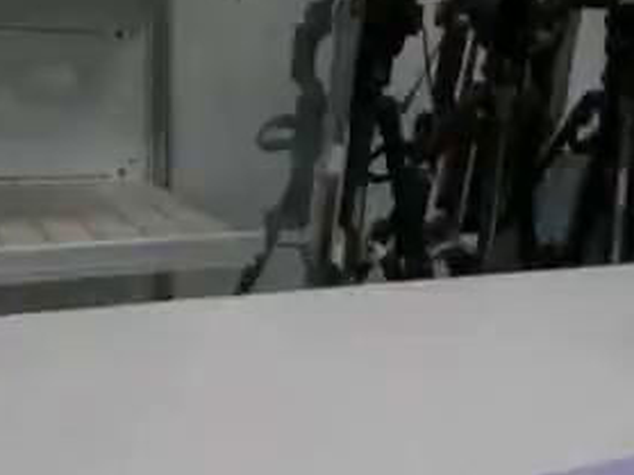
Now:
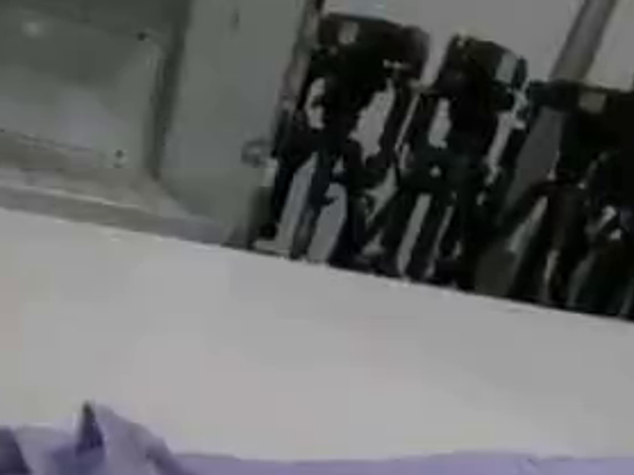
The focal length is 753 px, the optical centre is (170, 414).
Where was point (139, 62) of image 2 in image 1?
[123, 63]
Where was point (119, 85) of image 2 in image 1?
[104, 93]
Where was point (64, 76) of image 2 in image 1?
[42, 98]
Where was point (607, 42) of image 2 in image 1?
out of view
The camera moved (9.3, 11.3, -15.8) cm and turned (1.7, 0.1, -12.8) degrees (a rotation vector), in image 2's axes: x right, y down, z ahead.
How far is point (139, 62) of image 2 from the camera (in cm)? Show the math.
Match in image 1: (123, 63)
Lens distortion: small
Corrected for the turn = (123, 63) rotated by (-1.7, -0.1, 12.8) degrees = (198, 88)
Disparity in x = 198 - 139 = 59 px
Pixels from centre = 198 - 170 = 28 px
Depth = (focal length · move right - pixels from centre · move ahead) / disparity = (753 · 9.3 - 28 · (-15.8)) / 59 = (7002.9 - (-442.4)) / 59 = 7445.3 / 59 = 126.2 cm
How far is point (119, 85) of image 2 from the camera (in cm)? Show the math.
Match in image 1: (104, 93)
Lens distortion: small
Corrected for the turn = (104, 93) rotated by (-1.7, -0.1, 12.8) degrees = (173, 112)
Disparity in x = 173 - 119 = 54 px
Pixels from centre = 173 - 170 = 3 px
Depth = (focal length · move right - pixels from centre · move ahead) / disparity = (753 · 9.3 - 3 · (-15.8)) / 54 = (7002.9 - (-47.4)) / 54 = 7050.3 / 54 = 130.6 cm
